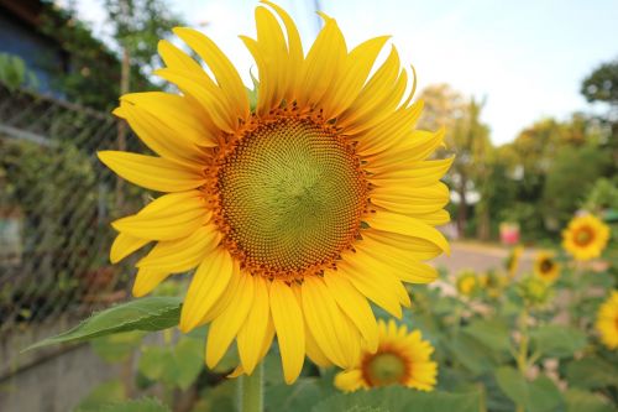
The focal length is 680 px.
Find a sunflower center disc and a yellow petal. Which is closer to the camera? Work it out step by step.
Sunflower center disc: at (291, 197), depth ≈ 43.1 cm
Yellow petal: at (152, 171), depth ≈ 38.2 cm
Compare the depths: 38.2 < 43.1
Closer: yellow petal
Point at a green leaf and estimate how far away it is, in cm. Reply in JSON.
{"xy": [122, 321], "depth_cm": 37.7}
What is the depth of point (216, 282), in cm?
39.4
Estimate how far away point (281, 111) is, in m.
0.43
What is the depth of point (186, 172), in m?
0.40
